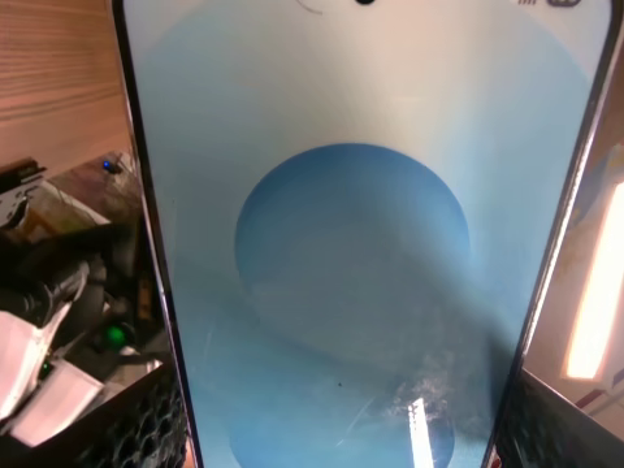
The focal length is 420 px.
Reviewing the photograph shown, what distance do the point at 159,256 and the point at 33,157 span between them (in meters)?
0.61

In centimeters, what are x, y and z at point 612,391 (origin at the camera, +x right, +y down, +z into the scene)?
(144.6, 76.0, 189.9)

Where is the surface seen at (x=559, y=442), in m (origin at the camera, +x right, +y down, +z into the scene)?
(0.039, 0.033, 0.063)

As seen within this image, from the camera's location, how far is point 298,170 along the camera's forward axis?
7.0 cm

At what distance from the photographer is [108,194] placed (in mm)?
2354

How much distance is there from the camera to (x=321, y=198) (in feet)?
0.23

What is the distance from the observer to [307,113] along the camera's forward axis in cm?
6.6

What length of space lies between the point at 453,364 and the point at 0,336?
55.1 centimetres

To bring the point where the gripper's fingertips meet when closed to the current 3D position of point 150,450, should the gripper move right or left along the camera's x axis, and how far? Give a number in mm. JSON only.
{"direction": "left", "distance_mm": 37}

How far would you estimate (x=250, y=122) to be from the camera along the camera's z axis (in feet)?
0.22

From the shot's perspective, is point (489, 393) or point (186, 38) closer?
point (186, 38)

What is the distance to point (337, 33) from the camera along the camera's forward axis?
0.198 feet

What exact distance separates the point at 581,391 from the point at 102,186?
2.56 meters

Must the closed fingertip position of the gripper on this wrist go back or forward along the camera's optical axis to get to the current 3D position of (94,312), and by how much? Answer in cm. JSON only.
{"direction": "forward", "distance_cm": 37.3}

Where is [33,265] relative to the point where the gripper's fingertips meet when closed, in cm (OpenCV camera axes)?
(-30.0, 0.0, 37.0)

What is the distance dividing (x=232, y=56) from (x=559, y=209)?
0.190 feet

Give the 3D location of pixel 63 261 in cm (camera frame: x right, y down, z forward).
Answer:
(-26.3, 3.0, 46.6)

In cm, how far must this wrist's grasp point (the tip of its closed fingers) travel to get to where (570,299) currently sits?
226.5

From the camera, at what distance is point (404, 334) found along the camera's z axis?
82mm

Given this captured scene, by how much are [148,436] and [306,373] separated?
31 millimetres

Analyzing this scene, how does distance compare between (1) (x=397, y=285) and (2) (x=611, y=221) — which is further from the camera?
(2) (x=611, y=221)

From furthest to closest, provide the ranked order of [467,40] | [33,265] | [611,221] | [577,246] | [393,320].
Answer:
[577,246] > [611,221] > [33,265] > [393,320] > [467,40]

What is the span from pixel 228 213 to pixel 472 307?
0.05 m

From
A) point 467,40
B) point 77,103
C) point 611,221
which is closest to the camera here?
point 467,40

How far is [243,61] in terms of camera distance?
2.48 inches

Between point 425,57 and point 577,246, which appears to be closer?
point 425,57

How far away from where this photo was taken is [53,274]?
458mm
